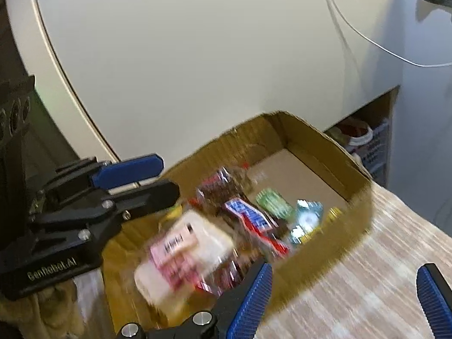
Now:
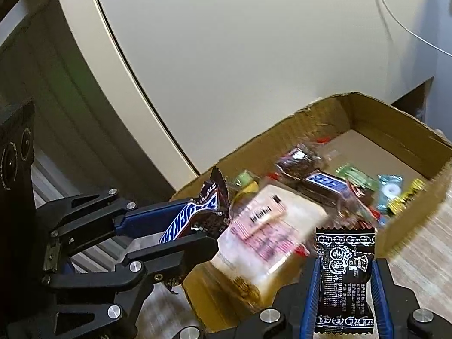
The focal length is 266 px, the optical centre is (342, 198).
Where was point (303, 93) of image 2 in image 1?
[247, 108]
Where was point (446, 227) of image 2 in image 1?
[365, 263]
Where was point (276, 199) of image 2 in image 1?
[190, 228]
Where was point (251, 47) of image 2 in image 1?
[188, 64]
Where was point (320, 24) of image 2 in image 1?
[263, 36]
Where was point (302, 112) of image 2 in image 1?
[228, 135]
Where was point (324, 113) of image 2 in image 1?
[252, 134]
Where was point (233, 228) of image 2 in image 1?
[151, 255]
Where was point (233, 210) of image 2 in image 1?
[153, 237]
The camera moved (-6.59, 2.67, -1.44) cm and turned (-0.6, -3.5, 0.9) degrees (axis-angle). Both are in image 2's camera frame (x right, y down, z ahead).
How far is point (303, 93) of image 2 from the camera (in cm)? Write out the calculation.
In image 1: (247, 108)
Lens distortion: too large to triangulate
Depth ~ 40.8 cm
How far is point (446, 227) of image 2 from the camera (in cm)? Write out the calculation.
In image 1: (365, 263)
Lens distortion: too large to triangulate
Depth ~ 24.5 cm
